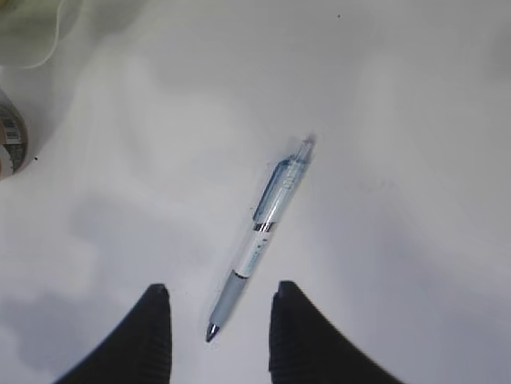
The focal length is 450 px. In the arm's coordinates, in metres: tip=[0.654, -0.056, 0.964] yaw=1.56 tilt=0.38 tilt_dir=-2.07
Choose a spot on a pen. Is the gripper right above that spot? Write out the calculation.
Pen: at (289, 171)
Where the gripper would land: (299, 180)
Offset right in the picture: about -0.007 m
Offset up in the picture: about 0.006 m
Picture right, in the arm's axes = (cos(yaw), sin(yaw)) = (cos(1.56), sin(1.56)) = (0.011, 1.000)
Picture up, in the arm's axes = (-sin(yaw), cos(yaw)) = (-1.000, 0.011)
Move = offset right * picture right + offset up * picture up = -0.007 * (0.011, 1.000) + 0.006 * (-1.000, 0.011) = (-0.006, -0.007) m
New position = tip + move = (0.654, -0.056) + (-0.006, -0.007) = (0.648, -0.063) m
Distance to move = sqrt((-0.006)^2 + (-0.007)^2) = 0.009 m
Lined up (within 0.02 m)? 0.009 < 0.02, so yes
